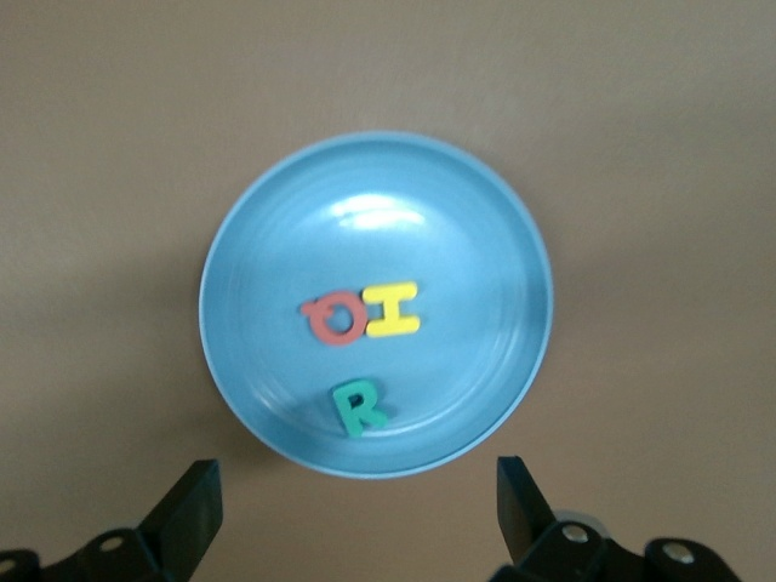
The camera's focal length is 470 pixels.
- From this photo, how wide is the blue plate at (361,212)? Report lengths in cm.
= 19.6
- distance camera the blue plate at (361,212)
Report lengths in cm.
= 26.8
